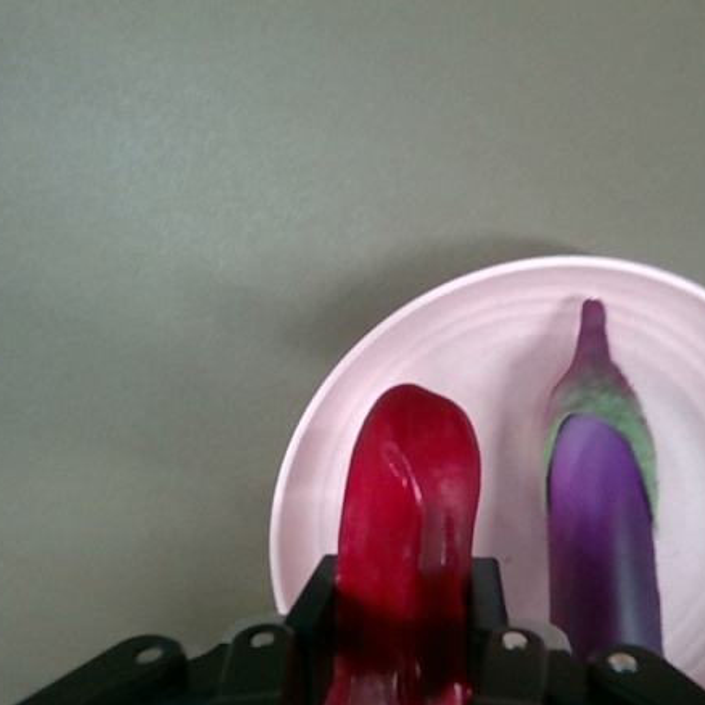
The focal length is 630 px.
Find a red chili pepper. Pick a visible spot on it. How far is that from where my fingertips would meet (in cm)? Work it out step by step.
Where the fingertips would meet: pixel (406, 616), depth ≈ 16.4 cm
Red chili pepper: pixel (399, 691), depth ≈ 13.1 cm
Ahead = object depth − fingertip depth = 13.1 − 16.4 = -3.3 cm
Right of the fingertips ≈ 0.1 cm
Down from the fingertips ≈ 0.4 cm
Total distance = √(ahead² + right² + down²) = √((-3.3)² + 0.1² + 0.4²) = 3.3 cm
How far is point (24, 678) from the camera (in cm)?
23.7
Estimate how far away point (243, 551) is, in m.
0.236
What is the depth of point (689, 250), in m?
0.230
